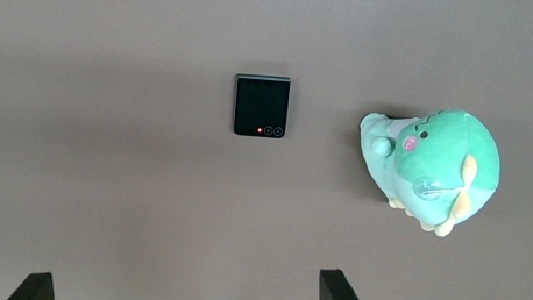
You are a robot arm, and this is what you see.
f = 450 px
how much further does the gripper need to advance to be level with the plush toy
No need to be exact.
About 285 millimeters, forward only.

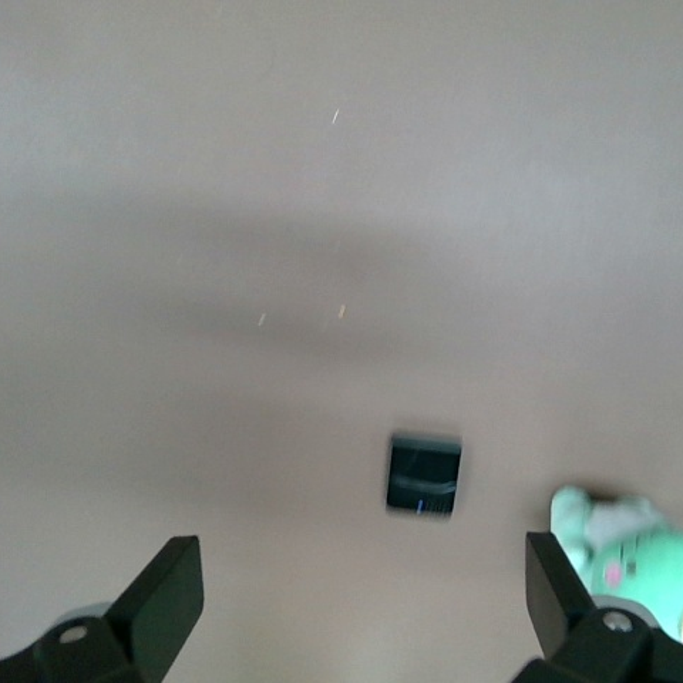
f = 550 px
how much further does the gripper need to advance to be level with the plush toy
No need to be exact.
About 253 millimeters, forward only.

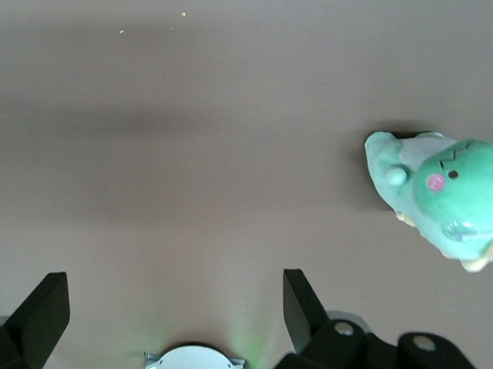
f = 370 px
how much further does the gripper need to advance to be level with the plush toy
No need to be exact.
About 193 millimeters, forward only.

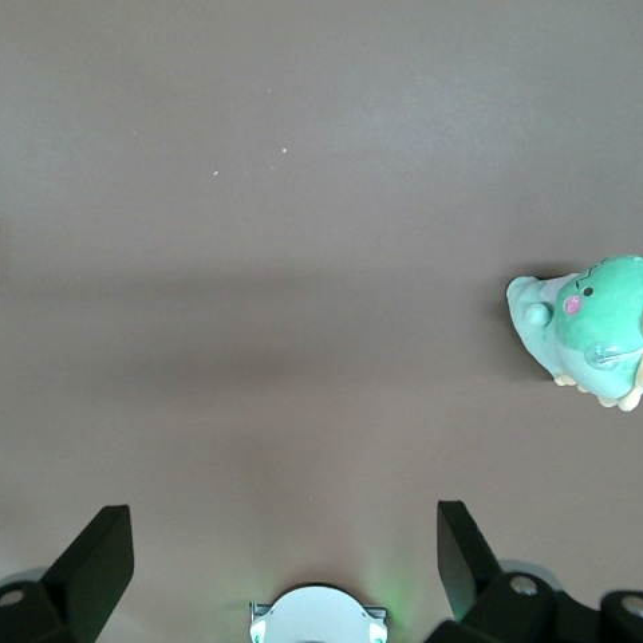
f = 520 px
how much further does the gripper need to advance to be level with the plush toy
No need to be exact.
About 262 millimeters, forward only.

